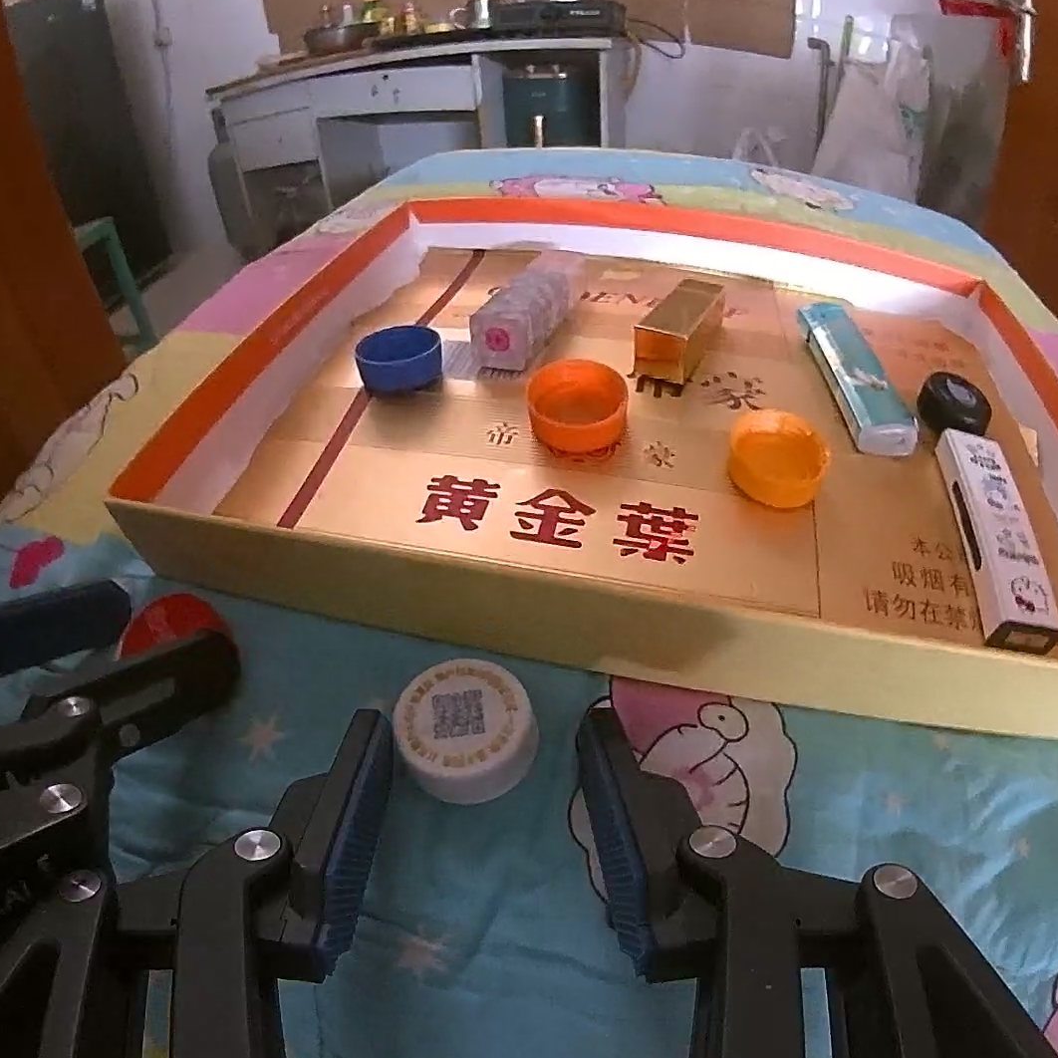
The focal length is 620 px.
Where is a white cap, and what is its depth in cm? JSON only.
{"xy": [465, 732], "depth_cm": 11.8}
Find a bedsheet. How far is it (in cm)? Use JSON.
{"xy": [482, 1034], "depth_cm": 8.9}
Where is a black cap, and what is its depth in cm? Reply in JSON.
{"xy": [947, 399], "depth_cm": 16.7}
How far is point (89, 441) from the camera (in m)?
0.215
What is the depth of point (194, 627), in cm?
14.0
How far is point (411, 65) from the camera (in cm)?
119.5
